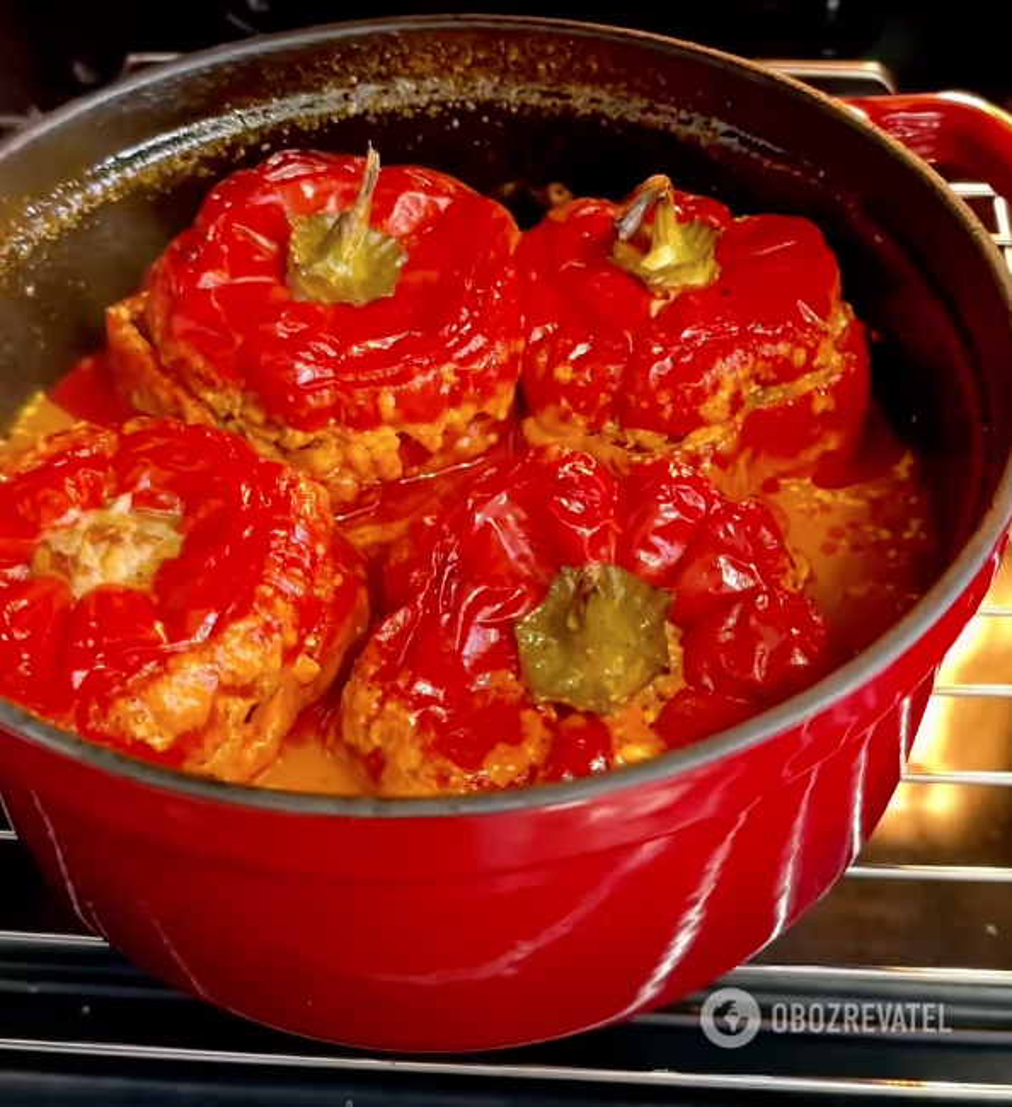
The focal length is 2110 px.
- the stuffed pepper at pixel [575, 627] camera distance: 41.2 cm
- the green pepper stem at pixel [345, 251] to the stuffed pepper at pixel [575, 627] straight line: 11.0 cm
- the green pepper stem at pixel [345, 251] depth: 46.8 cm
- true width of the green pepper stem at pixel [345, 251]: 2.6 cm
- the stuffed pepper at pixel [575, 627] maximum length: 9.5 cm
